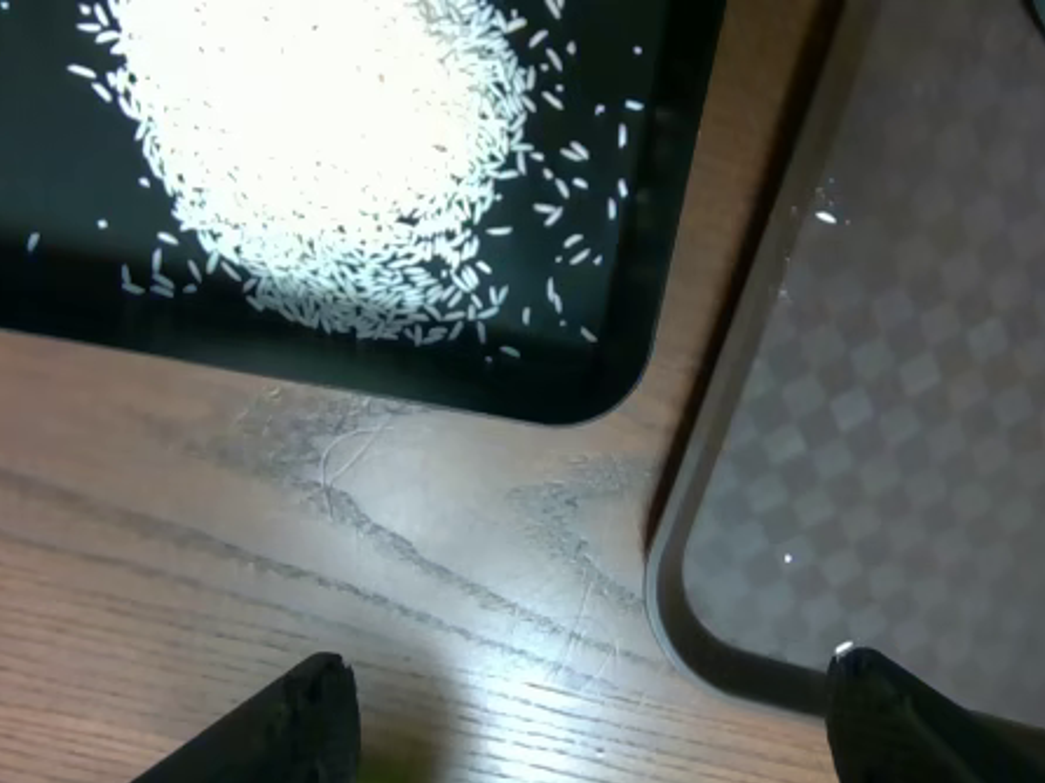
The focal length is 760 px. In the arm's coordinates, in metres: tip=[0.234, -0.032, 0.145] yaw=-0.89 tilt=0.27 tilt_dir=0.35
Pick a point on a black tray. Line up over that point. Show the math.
Black tray: pixel (43, 172)
Going straight down, the gripper lands at: (539, 430)
Offset right in the picture ≈ -0.144 m
Offset up in the picture ≈ 0.078 m
Picture right, in the arm's axes = (cos(yaw), sin(yaw)) = (cos(-0.89), sin(-0.89)) = (0.629, -0.777)
Picture up, in the arm's axes = (-sin(yaw), cos(yaw)) = (0.777, 0.629)
Move = offset right · picture right + offset up · picture up = -0.144 · (0.629, -0.777) + 0.078 · (0.777, 0.629) = (-0.030, 0.161) m
Target = tip + move = (0.234, -0.032) + (-0.030, 0.161) = (0.204, 0.129) m
Length of the move = √((-0.030)² + 0.161²) = 0.164 m
Lined up already (within 0.02 m)? 0.164 ≥ 0.02, so no
